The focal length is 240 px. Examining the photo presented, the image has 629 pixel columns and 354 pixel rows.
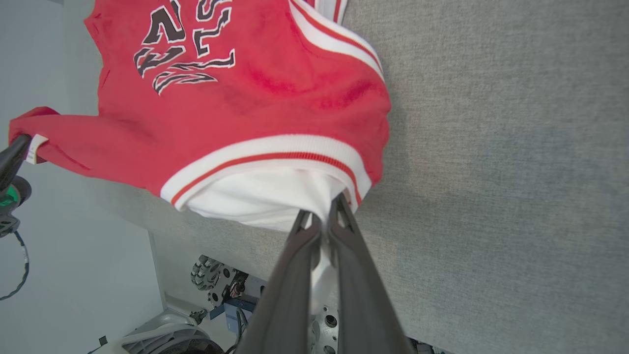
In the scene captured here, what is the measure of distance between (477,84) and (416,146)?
0.152ft

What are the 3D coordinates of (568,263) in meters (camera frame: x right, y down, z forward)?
(0.143, 0.049, 0.128)

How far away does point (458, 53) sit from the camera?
132 mm

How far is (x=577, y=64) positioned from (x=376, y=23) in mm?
106

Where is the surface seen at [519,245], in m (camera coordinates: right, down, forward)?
(0.121, 0.041, 0.137)

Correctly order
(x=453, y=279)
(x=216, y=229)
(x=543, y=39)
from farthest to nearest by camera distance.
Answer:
1. (x=216, y=229)
2. (x=453, y=279)
3. (x=543, y=39)

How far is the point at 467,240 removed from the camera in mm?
150

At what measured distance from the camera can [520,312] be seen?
0.144 metres

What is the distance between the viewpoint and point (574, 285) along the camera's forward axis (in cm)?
12.9

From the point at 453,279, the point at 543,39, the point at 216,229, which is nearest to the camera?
the point at 543,39

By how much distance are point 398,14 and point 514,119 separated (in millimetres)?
89

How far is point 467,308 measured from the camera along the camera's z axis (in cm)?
15.8

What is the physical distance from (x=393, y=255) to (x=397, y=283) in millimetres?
23

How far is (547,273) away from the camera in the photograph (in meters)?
0.134

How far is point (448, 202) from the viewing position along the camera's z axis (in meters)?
0.150

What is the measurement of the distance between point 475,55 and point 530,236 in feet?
0.351

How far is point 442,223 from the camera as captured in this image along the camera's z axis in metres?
0.154

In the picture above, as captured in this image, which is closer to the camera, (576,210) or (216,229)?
(576,210)

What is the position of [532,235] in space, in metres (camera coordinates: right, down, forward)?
(0.126, 0.034, 0.133)

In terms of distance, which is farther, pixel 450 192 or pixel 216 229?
pixel 216 229

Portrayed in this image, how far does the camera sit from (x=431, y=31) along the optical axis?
136 millimetres

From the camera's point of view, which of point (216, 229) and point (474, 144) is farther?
point (216, 229)
